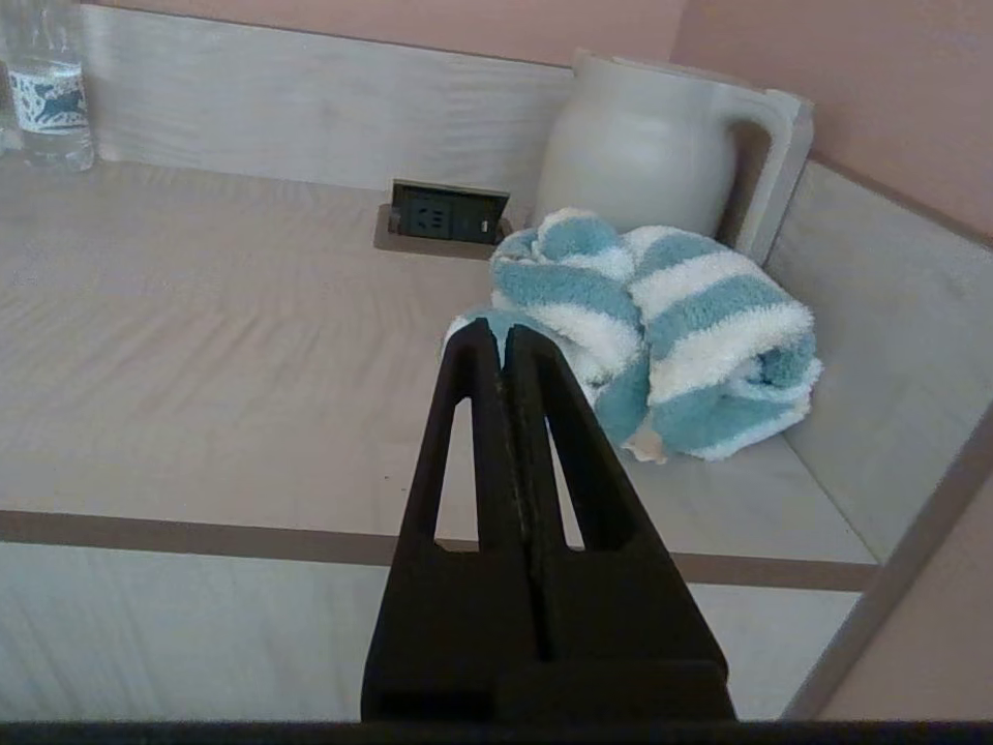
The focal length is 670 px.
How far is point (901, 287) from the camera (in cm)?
34.0
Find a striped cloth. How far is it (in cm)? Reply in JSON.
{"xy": [668, 341], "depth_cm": 35.3}
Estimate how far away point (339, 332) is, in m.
0.484
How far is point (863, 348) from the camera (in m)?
0.364
